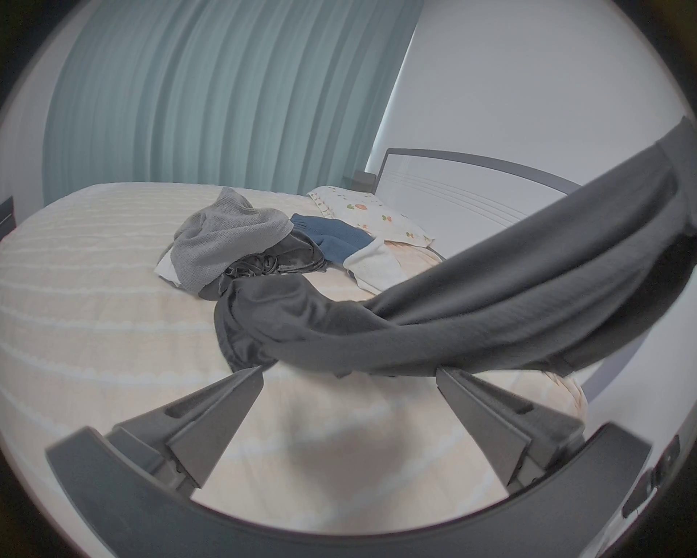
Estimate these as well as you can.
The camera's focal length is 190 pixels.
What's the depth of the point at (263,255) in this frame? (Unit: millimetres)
About 328 millimetres
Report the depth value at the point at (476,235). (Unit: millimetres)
About 574 millimetres
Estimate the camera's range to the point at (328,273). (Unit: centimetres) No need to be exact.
About 42 centimetres
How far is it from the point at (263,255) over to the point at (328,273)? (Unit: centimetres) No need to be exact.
About 15 centimetres
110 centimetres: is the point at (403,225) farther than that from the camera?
No
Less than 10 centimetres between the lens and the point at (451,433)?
No
